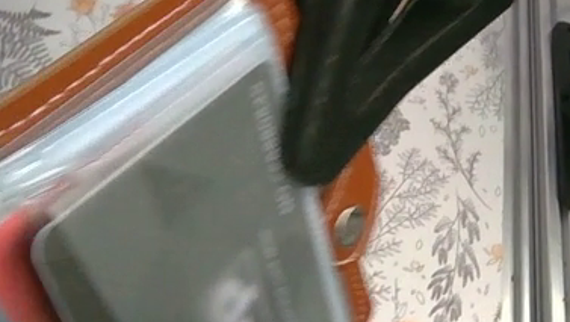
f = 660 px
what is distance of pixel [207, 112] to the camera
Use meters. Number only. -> 0.104
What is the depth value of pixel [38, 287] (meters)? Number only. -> 0.084
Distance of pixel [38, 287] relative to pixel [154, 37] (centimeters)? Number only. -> 3.9
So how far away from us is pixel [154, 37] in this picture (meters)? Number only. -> 0.099
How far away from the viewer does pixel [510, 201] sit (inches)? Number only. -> 19.5
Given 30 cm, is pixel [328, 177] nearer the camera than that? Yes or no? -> Yes.
